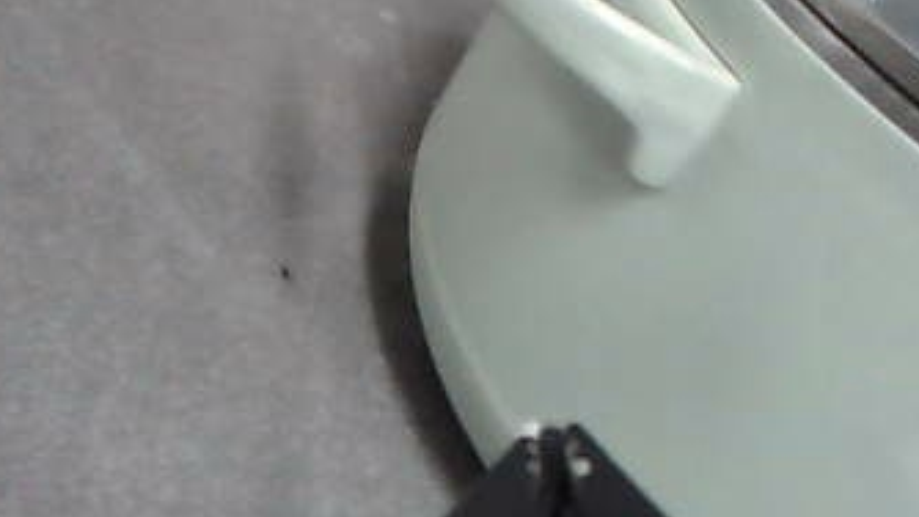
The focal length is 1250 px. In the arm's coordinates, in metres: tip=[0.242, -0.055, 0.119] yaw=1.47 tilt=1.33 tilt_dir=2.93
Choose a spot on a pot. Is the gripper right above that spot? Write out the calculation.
Pot: at (892, 353)
Where the gripper would land: below the picture
Error right in the picture ≈ 0.059 m
Error up in the picture ≈ 0.051 m
Picture right, in the arm's axes = (cos(yaw), sin(yaw)) = (cos(1.47), sin(1.47)) = (0.101, 0.995)
Picture up, in the arm's axes = (-sin(yaw), cos(yaw)) = (-0.995, 0.101)
Move = error right × picture right + error up × picture up = 0.059 × (0.101, 0.995) + 0.051 × (-0.995, 0.101) = (-0.045, 0.064) m
Goal = tip + move = (0.242, -0.055) + (-0.045, 0.064) = (0.197, 0.009) m
Distance to move = √((-0.045)² + 0.064²) = 0.078 m
Lined up (within 0.02 m)? 0.078 ≥ 0.02, so no
